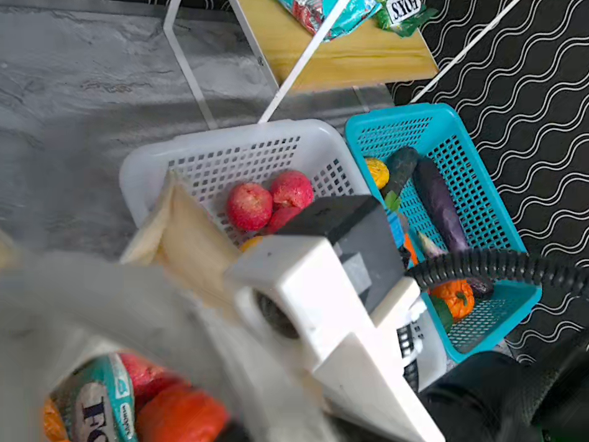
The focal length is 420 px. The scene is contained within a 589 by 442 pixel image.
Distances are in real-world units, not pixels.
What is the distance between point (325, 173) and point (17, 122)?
0.333m

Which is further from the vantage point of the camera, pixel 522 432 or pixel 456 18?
pixel 456 18

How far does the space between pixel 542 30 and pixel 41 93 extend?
2.258 ft

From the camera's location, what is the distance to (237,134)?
47.8 centimetres

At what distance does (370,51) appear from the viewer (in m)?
0.618

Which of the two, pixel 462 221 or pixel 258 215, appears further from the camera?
pixel 462 221

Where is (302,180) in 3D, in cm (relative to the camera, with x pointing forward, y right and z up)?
(54.9, 1.6, 4.8)

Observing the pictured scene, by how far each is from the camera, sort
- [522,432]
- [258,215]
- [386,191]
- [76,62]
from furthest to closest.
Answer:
[386,191] → [76,62] → [258,215] → [522,432]

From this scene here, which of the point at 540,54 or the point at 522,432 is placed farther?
the point at 540,54

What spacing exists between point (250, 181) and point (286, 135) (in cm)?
7.4

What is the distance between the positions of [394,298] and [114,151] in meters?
0.496

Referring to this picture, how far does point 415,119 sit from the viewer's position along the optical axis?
0.702 m

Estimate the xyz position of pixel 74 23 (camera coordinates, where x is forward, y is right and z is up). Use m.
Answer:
(0.612, -0.264, 0.229)

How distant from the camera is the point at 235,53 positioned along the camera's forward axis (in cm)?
71.3

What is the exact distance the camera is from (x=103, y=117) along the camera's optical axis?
22.42 inches

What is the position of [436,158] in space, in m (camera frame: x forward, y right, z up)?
(0.766, 0.274, 0.114)

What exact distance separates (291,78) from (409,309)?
39.4 centimetres

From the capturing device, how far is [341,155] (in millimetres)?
539

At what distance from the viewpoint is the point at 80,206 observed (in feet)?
1.683

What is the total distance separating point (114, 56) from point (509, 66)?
59.2 centimetres

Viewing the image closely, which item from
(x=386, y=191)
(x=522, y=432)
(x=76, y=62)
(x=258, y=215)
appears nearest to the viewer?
(x=522, y=432)

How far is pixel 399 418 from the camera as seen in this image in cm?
12.6

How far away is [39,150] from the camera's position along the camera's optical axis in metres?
0.525
